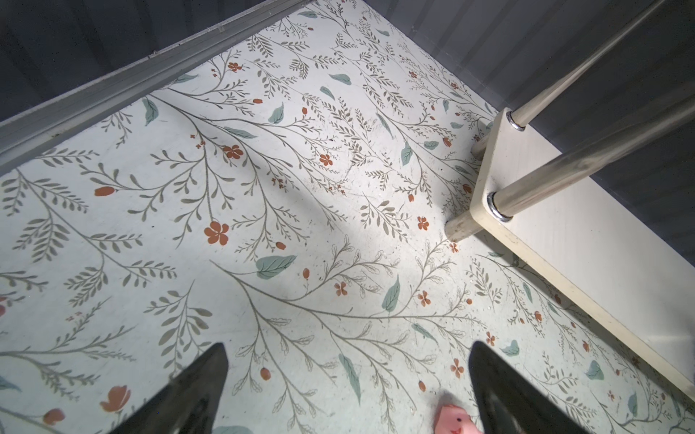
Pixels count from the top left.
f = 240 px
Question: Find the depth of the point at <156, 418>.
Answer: Roughly 6.1 centimetres

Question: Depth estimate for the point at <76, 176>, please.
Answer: Roughly 17.3 centimetres

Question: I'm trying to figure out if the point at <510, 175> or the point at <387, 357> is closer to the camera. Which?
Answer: The point at <387, 357>

